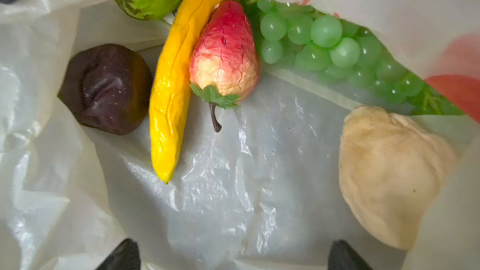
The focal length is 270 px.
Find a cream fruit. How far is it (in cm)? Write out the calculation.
Location: (389, 173)
Opposite edges: (358, 221), (412, 119)
Apparent size = √((412 − 358)² + (221 − 119)²) = 115 px
True size ≈ 6.9 cm
Depth = focal length × true size / apparent size = 270 × 6.9 / 115 = 16.2 cm
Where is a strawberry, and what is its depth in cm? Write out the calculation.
Location: (225, 58)
Opposite edges: (196, 46), (255, 85)
Apparent size = √((255 − 196)² + (85 − 46)²) = 71 px
True size ≈ 4.6 cm
Depth = focal length × true size / apparent size = 270 × 4.6 / 71 = 17.5 cm
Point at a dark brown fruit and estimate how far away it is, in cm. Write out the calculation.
Location: (107, 88)
Opposite edges: (95, 128), (119, 44)
Apparent size = √((119 − 95)² + (128 − 44)²) = 87 px
True size ≈ 5.4 cm
Depth = focal length × true size / apparent size = 270 × 5.4 / 87 = 16.8 cm
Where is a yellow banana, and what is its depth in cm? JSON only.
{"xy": [174, 76], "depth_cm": 18.9}
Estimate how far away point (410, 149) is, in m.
0.15
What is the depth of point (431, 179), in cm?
14.9
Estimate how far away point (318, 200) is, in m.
0.21
